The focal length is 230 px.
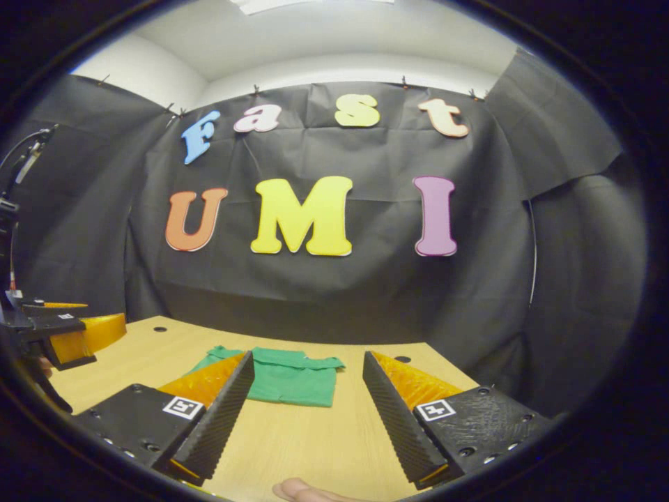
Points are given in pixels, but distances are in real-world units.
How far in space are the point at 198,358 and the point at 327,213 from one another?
2.204 feet

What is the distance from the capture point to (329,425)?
0.29 meters

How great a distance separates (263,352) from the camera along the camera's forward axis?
589 mm

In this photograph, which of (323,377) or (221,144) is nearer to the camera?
(323,377)

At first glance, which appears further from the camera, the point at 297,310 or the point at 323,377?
the point at 297,310

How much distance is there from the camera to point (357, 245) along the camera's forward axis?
72.3cm

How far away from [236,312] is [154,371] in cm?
41.4

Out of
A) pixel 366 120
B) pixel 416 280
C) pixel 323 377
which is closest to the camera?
pixel 323 377

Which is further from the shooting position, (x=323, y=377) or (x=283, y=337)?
(x=283, y=337)

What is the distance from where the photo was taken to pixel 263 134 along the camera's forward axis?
0.84 m

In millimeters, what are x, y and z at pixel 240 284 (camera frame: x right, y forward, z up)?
(-332, 732, -135)

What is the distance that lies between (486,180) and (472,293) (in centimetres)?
49.1

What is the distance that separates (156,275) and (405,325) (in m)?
1.05

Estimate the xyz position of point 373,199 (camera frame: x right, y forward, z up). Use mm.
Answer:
(135, 744, 199)

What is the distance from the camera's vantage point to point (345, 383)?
18.27 inches

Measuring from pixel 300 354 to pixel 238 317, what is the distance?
11.53 inches

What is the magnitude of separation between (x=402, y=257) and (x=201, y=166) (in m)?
0.99

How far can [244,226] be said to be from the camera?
777mm

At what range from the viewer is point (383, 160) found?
77.1 centimetres

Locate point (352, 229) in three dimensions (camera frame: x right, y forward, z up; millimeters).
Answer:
(59, 734, 79)

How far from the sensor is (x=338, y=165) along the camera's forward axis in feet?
2.59

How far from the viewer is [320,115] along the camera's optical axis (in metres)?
0.84

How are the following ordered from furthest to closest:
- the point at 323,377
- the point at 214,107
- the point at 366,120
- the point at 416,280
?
the point at 214,107 > the point at 366,120 > the point at 416,280 > the point at 323,377
